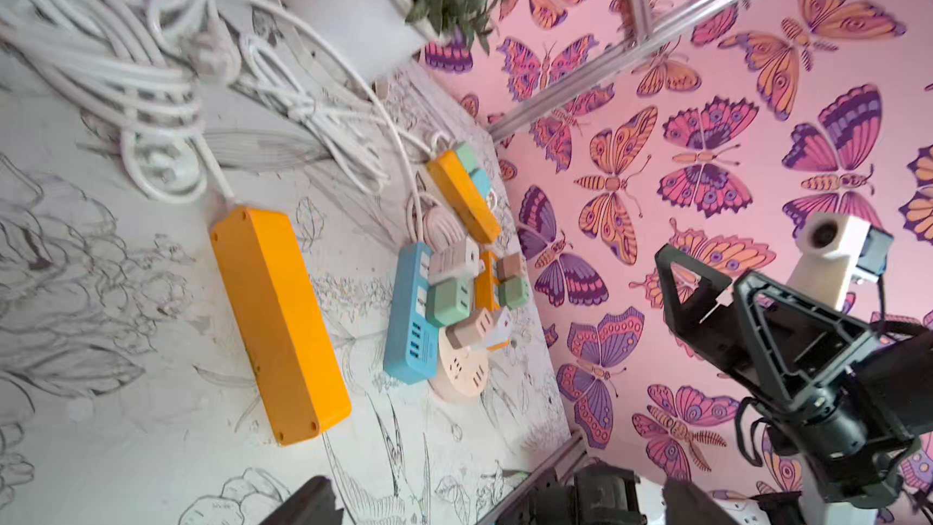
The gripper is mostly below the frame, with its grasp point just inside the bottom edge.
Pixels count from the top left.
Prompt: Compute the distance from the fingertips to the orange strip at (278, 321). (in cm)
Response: 22.1

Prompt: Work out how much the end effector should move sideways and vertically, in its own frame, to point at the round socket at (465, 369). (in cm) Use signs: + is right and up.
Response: -4.8, -19.3

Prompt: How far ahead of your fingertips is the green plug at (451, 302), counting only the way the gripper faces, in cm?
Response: 28.9

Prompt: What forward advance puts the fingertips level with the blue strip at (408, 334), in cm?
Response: 25.4

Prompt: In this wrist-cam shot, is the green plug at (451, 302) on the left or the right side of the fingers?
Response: left

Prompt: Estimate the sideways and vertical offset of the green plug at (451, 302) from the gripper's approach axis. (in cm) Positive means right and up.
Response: -5.7, -10.2

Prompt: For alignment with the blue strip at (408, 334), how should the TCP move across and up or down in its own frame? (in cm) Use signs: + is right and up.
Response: -9.8, -11.9

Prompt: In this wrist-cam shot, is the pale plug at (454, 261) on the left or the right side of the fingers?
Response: left

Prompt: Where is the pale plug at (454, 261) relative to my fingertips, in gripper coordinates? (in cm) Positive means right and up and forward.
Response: -5.8, -7.5, 33.1

